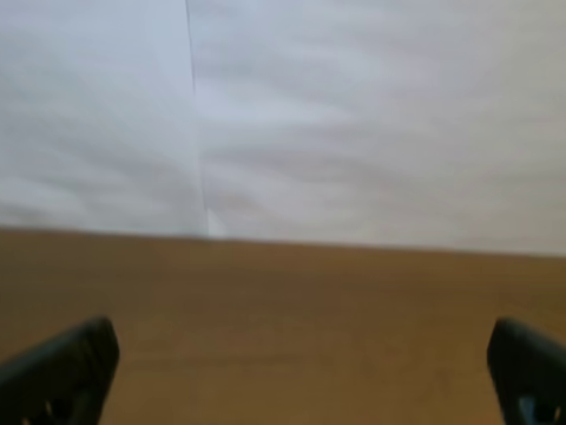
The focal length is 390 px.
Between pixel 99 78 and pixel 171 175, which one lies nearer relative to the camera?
pixel 99 78

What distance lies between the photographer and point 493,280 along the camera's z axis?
1.995 ft

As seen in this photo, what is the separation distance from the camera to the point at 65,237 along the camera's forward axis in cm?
74.6

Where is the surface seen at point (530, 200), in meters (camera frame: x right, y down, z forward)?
(0.412, -0.021, 0.622)

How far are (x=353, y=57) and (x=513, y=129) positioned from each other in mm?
268

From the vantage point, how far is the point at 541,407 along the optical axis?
76 millimetres

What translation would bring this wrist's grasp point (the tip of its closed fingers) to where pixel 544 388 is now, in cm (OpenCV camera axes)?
(4.6, 0.3, -2.7)

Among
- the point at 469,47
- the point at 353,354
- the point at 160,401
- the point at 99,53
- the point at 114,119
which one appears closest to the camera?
the point at 160,401

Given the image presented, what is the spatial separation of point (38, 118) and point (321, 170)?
483mm

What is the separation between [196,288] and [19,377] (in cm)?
55.1

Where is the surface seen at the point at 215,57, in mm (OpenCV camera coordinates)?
(-99, -229, 578)

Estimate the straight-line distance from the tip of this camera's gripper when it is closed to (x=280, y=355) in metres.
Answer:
0.417

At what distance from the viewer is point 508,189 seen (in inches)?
24.29

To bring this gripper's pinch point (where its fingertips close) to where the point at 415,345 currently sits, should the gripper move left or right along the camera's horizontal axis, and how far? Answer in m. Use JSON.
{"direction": "right", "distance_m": 0.170}

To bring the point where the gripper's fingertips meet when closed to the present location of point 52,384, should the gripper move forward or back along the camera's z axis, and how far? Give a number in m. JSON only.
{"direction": "back", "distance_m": 0.021}

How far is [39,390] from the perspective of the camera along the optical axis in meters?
0.074

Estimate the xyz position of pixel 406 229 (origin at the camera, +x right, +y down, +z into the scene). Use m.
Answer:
(0.221, 0.031, 0.680)

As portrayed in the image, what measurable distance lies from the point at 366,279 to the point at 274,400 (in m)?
0.260

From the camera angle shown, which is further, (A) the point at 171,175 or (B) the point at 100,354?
(A) the point at 171,175

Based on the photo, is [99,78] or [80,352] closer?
[80,352]

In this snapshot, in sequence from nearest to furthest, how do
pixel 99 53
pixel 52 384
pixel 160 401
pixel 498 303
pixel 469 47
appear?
pixel 52 384 < pixel 160 401 < pixel 469 47 < pixel 498 303 < pixel 99 53

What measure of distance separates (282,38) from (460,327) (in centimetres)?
47.7

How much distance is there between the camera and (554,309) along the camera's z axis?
546 mm

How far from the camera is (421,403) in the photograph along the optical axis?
42.3cm

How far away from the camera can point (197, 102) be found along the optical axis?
616 millimetres

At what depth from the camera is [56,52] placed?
60.6 cm

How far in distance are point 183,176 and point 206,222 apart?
98 millimetres
